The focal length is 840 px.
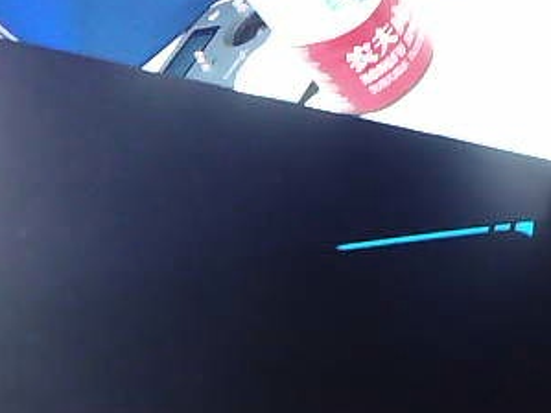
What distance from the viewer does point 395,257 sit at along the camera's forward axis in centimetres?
22.2

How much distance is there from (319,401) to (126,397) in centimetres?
4.0

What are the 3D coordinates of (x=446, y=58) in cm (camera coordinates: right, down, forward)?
(9.3, -8.0, 44.9)

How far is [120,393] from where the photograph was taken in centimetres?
16.0

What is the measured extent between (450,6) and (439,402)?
1.086 ft

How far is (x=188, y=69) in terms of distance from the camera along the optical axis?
629 millimetres

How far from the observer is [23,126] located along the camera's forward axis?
0.682 feet

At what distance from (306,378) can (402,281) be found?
4.9cm

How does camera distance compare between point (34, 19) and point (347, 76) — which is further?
point (34, 19)

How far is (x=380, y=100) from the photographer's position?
1.327 feet

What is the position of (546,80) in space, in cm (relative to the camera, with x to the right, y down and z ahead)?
(13.1, -6.1, 39.8)

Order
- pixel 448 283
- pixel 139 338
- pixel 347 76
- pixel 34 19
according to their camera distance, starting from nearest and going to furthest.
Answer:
pixel 139 338
pixel 448 283
pixel 347 76
pixel 34 19

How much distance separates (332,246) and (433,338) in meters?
0.035

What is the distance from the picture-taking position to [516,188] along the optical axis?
0.278 m

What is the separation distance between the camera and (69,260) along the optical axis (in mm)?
180

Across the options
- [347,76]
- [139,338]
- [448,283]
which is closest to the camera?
[139,338]

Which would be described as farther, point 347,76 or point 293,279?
point 347,76

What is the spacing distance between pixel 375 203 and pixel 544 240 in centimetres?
6.3

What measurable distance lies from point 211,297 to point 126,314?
2.0 cm

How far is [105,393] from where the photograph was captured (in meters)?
0.158

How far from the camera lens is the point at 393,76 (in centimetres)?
39.8

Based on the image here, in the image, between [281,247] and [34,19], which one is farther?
[34,19]

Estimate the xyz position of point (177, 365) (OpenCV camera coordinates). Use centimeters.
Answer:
(-1.9, 3.2, 16.9)
